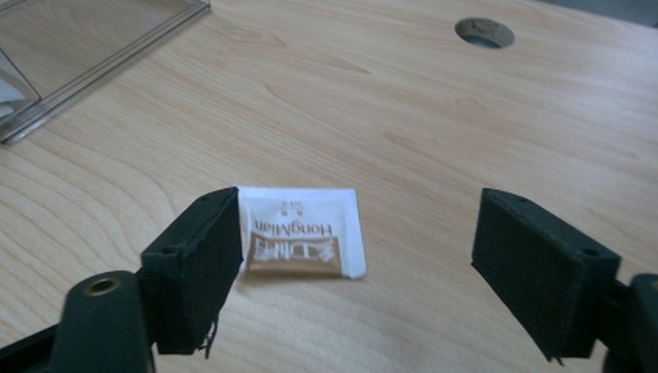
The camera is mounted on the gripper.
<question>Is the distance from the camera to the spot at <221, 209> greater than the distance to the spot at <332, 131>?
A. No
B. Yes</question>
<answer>A</answer>
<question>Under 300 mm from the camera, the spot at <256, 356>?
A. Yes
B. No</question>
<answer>A</answer>
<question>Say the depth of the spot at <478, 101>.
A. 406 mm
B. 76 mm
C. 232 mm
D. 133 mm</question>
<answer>C</answer>
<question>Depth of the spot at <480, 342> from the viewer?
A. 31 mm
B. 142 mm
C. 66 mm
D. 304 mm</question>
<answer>B</answer>
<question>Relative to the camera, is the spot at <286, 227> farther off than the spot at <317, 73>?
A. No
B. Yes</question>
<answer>A</answer>
